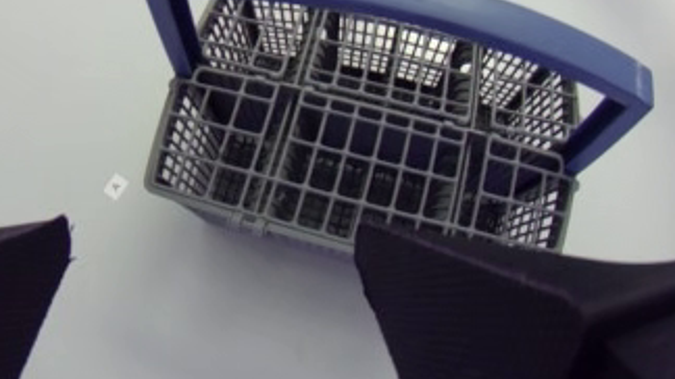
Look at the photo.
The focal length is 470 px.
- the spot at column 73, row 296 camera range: 32.1 centimetres.
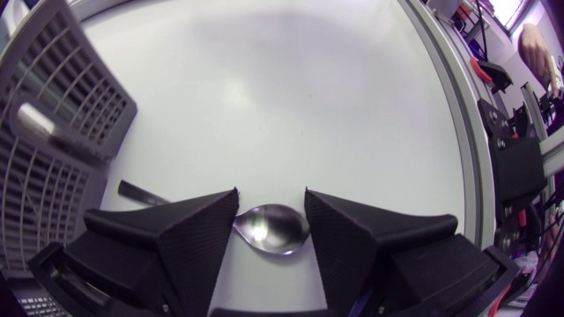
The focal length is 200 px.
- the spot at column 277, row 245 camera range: 9.6 centimetres.
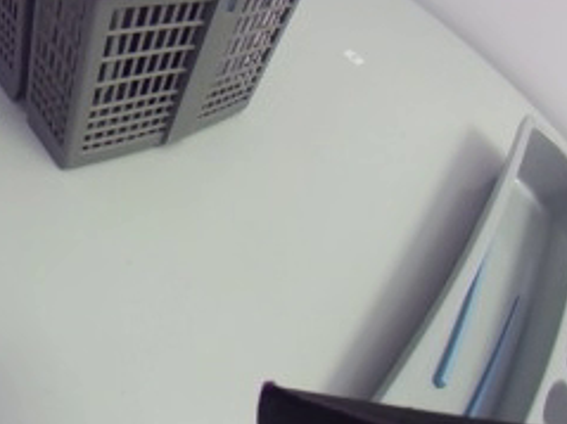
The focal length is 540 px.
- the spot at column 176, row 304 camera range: 25.5 centimetres.
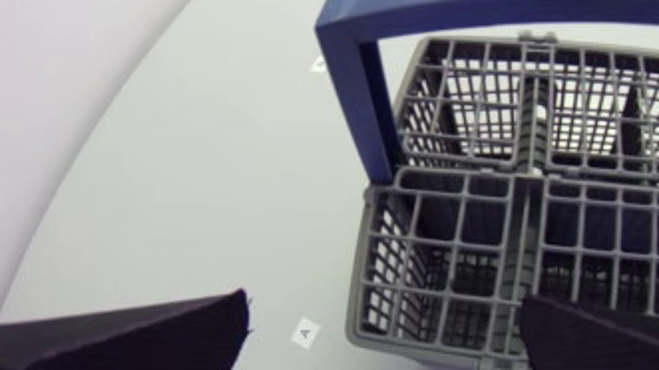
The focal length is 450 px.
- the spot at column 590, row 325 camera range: 6.7 centimetres.
